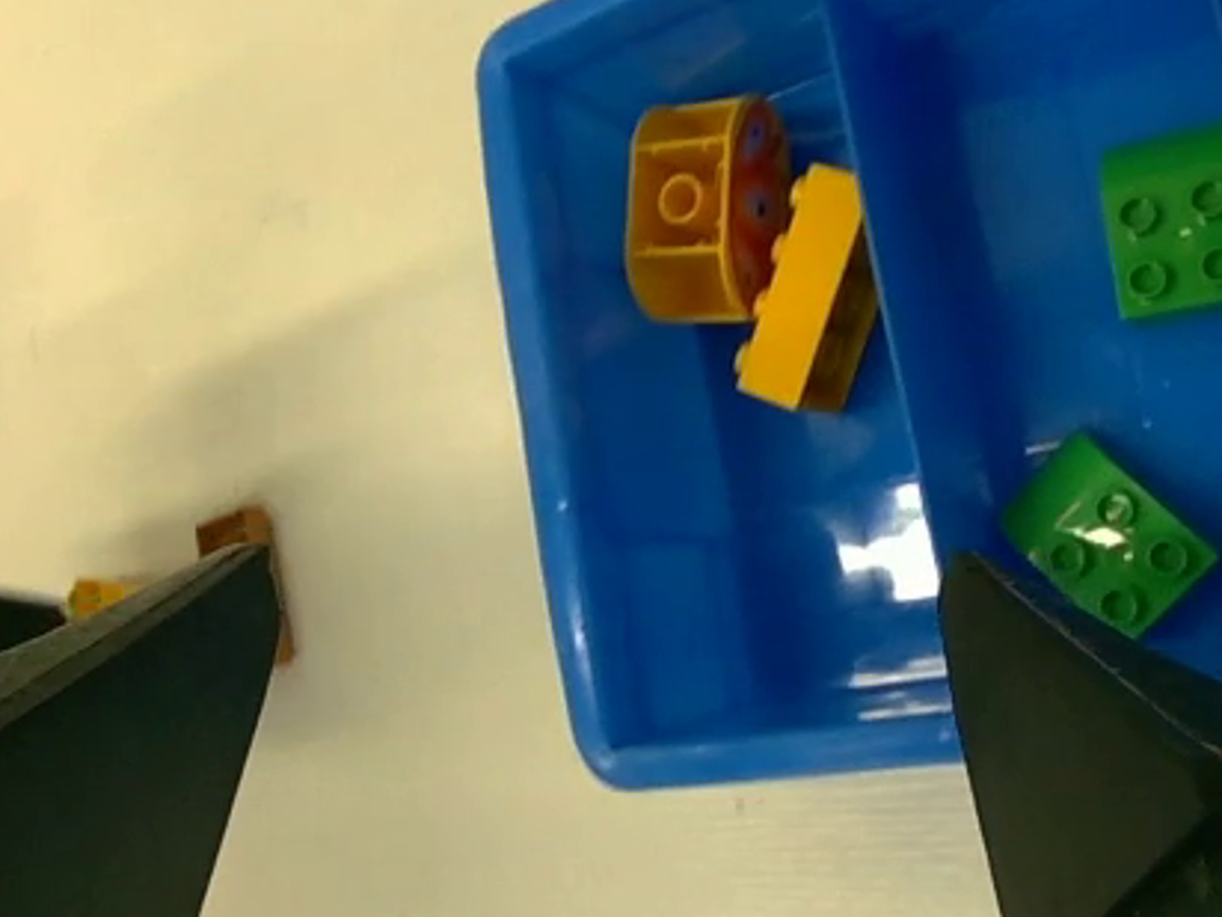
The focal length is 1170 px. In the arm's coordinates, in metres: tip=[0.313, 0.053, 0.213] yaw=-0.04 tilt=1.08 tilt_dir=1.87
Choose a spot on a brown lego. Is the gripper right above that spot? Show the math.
Brown lego: at (250, 523)
Spot straight below the gripper: (1014, 564)
Error right in the picture ≈ -0.290 m
Error up in the picture ≈ 0.013 m
Picture right, in the arm's axes = (cos(yaw), sin(yaw)) = (cos(-0.04), sin(-0.04)) = (0.999, -0.040)
Picture up, in the arm's axes = (-sin(yaw), cos(yaw)) = (0.040, 0.999)
Move = error right · picture right + error up · picture up = -0.290 · (0.999, -0.040) + 0.013 · (0.040, 0.999) = (-0.289, 0.025) m
Goal = tip + move = (0.313, 0.053) + (-0.289, 0.025) = (0.024, 0.078) m
Length of the move = √((-0.289)² + 0.025²) = 0.290 m
Lined up (within 0.02 m)? 0.290 ≥ 0.02, so no
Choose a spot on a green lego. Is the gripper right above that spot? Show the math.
Green lego: at (1107, 541)
Spot straight below the gripper: (1014, 564)
Error right in the picture ≈ 0.028 m
Error up in the picture ≈ 0.006 m
Picture right, in the arm's axes = (cos(yaw), sin(yaw)) = (cos(-0.04), sin(-0.04)) = (0.999, -0.040)
Picture up, in the arm's axes = (-sin(yaw), cos(yaw)) = (0.040, 0.999)
Move = error right · picture right + error up · picture up = 0.028 · (0.999, -0.040) + 0.006 · (0.040, 0.999) = (0.028, 0.005) m
Goal = tip + move = (0.313, 0.053) + (0.028, 0.005) = (0.341, 0.058) m
Length of the move = √(0.028² + 0.005²) = 0.028 m
Lined up (within 0.02 m)? 0.028 ≥ 0.02, so no
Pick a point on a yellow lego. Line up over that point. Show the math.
Yellow lego: at (704, 161)
Spot straight below the gripper: (1014, 564)
Error right in the picture ≈ -0.068 m
Error up in the picture ≈ 0.109 m
Picture right, in the arm's axes = (cos(yaw), sin(yaw)) = (cos(-0.04), sin(-0.04)) = (0.999, -0.040)
Picture up, in the arm's axes = (-sin(yaw), cos(yaw)) = (0.040, 0.999)
Move = error right · picture right + error up · picture up = -0.068 · (0.999, -0.040) + 0.109 · (0.040, 0.999) = (-0.064, 0.112) m
Goal = tip + move = (0.313, 0.053) + (-0.064, 0.112) = (0.249, 0.165) m
Length of the move = √((-0.064)² + 0.112²) = 0.129 m
Lined up before moving (within 0.02 m)? 0.129 ≥ 0.02, so no
